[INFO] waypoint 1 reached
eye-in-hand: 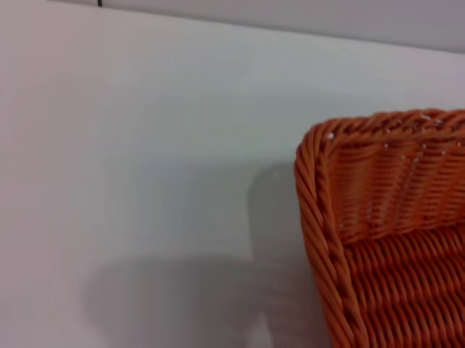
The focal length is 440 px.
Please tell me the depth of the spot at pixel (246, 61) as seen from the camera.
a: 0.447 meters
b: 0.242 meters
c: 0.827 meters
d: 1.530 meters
a
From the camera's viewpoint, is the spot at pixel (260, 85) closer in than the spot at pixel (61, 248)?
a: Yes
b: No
b
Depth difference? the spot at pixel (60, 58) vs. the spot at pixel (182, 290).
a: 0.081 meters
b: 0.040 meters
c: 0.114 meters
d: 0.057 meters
c
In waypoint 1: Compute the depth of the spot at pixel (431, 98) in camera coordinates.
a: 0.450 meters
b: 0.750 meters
a
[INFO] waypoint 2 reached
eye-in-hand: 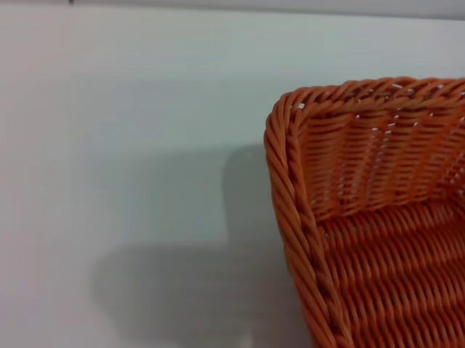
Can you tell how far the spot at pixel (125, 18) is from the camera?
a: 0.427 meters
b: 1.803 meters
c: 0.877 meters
a
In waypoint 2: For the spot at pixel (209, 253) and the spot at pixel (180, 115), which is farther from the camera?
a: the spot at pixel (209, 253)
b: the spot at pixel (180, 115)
b
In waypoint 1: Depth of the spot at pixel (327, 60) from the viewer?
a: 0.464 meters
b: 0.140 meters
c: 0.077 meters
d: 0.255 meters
a
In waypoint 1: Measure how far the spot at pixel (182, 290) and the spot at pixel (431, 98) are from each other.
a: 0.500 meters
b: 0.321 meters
b
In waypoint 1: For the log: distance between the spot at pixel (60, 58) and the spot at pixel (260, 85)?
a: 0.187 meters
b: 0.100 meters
a
